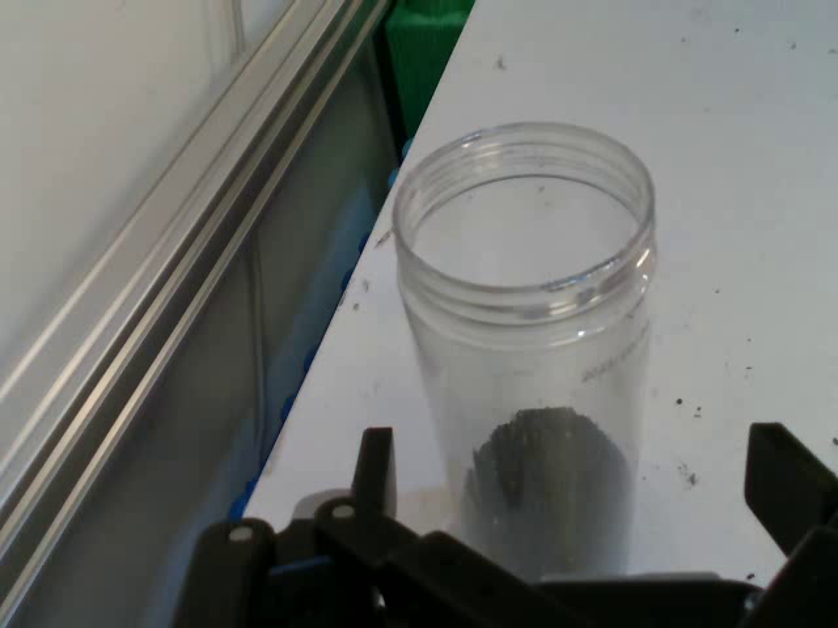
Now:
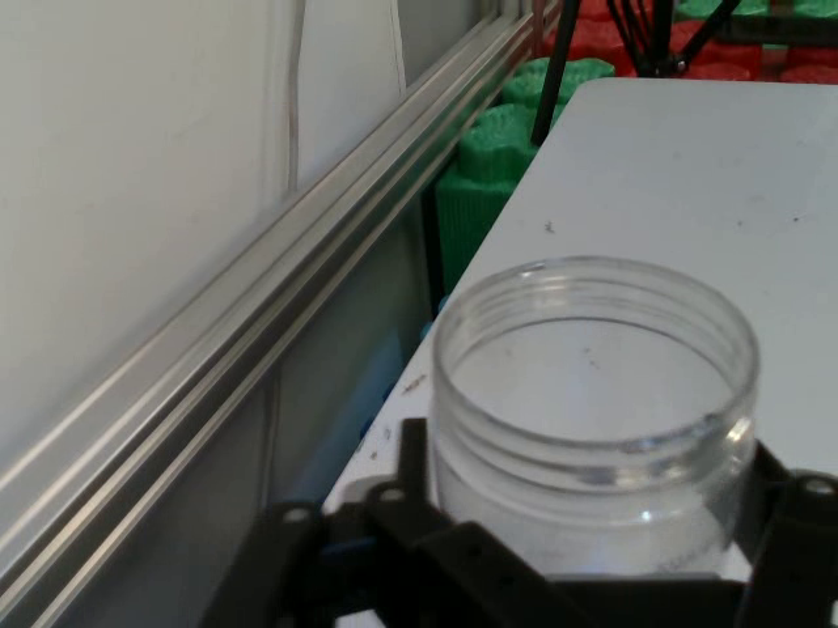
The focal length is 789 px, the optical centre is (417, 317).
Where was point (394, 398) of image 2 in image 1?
[369, 251]
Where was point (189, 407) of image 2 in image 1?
[178, 280]
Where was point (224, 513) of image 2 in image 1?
[226, 371]
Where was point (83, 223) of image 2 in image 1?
[40, 112]
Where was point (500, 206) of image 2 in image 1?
[452, 42]
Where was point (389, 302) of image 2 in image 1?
[354, 152]
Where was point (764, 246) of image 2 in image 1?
[708, 61]
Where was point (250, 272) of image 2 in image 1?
[213, 142]
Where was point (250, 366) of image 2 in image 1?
[228, 235]
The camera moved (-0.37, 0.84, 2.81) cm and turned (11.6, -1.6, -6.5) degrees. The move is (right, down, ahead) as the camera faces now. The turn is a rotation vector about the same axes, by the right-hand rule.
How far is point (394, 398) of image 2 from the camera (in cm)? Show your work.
Same point in image 1: (369, 251)
Lens distortion: small
Without the rotation = (369, 251) rotated by (-11.6, 1.6, 6.5) degrees = (390, 407)
Disparity in y = 407 − 398 = 9 px, too small to triangulate
Depth ≈ 40.9 cm
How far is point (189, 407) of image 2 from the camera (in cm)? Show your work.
Same point in image 1: (178, 280)
Lens distortion: small
Without the rotation = (178, 280) rotated by (-11.6, 1.6, 6.5) degrees = (197, 414)
Disparity in x = 197 − 189 = 8 px, too small to triangulate
Depth ≈ 45.1 cm
